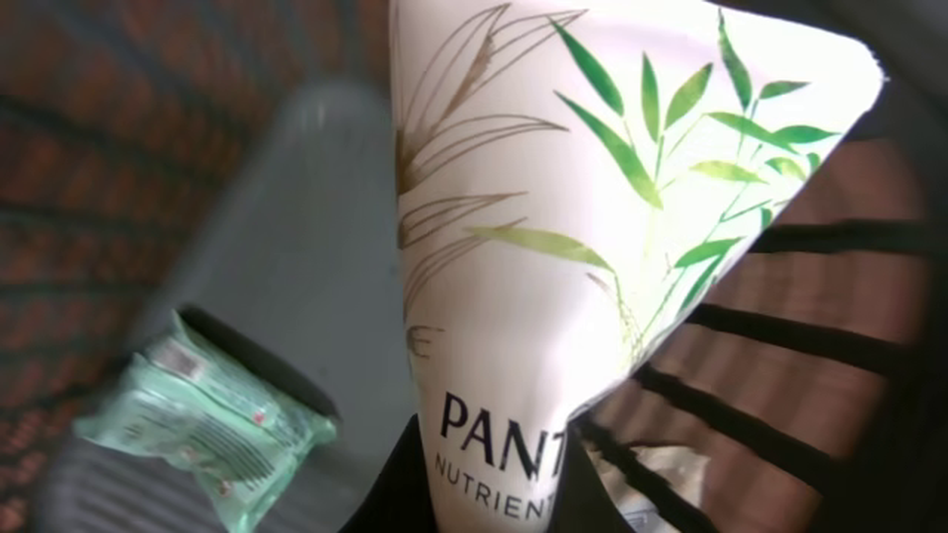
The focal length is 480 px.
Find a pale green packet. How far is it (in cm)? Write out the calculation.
Pixel: (193, 413)
Opposite edges: (124, 372), (287, 484)
Span in the image = sqrt((287 - 124)^2 + (484 - 372)^2) = 198 px
Actual span: about 12.0 cm
Depth = focal length * actual span / span in the image = 480 * 12.0 / 198 = 29.1 cm
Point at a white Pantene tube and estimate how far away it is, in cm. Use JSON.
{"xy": [619, 126], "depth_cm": 6.9}
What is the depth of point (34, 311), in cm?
21.3
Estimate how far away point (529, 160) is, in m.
0.067
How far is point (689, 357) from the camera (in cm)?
19.6
